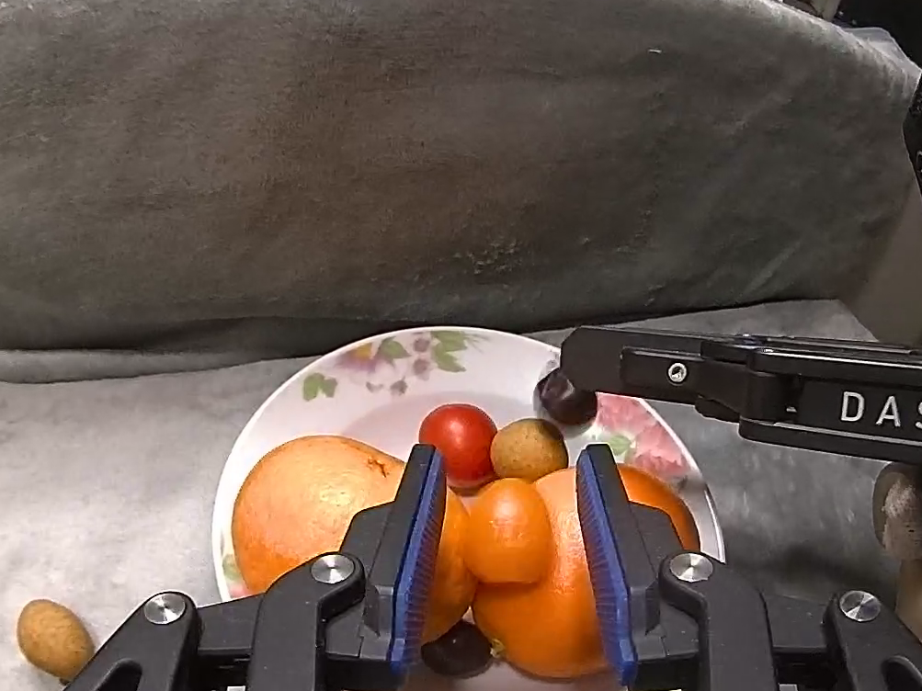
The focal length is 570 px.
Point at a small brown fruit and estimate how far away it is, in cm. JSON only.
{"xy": [529, 449], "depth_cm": 19.3}
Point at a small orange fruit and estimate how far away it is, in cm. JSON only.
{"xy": [509, 532], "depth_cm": 13.1}
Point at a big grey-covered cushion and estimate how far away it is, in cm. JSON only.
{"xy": [187, 105], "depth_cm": 15.9}
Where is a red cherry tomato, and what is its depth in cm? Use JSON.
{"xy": [458, 433], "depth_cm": 20.6}
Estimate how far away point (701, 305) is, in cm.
34.7
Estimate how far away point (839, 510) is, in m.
0.24
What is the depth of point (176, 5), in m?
0.14
